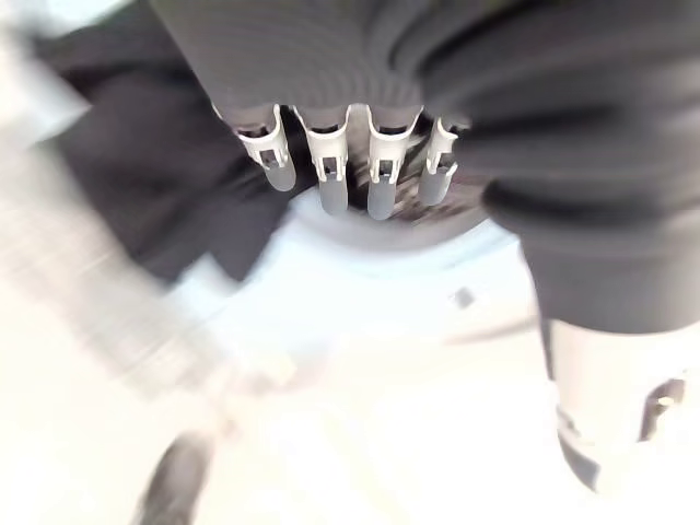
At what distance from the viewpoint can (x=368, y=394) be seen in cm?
37.3

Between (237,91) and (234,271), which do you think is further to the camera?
(234,271)

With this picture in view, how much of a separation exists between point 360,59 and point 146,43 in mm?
266

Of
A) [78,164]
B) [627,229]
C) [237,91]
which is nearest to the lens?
[627,229]

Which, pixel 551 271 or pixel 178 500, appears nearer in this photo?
pixel 551 271

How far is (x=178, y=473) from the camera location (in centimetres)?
40.5

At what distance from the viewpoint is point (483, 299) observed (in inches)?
10.55

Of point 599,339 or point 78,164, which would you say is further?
point 78,164

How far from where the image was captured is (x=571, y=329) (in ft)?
0.255

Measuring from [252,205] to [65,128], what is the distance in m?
0.150

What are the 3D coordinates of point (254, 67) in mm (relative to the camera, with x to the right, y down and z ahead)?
(-20, -43, 69)

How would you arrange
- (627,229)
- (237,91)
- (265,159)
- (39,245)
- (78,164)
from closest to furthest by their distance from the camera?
(627,229)
(237,91)
(265,159)
(78,164)
(39,245)

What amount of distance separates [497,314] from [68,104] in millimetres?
363

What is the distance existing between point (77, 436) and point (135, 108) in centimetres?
32.8

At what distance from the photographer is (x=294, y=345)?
378mm

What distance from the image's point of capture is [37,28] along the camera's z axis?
0.861 ft

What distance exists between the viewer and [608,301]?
0.221 feet

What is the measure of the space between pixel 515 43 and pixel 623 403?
9.0 cm

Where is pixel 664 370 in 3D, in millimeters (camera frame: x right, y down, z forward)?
(66, 19, 73)

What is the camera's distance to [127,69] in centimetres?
24.5

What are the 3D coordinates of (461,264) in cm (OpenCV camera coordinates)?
(8.0, -1.3, 26.4)

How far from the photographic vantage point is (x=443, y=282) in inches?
10.85

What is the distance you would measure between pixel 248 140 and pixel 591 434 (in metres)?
0.141
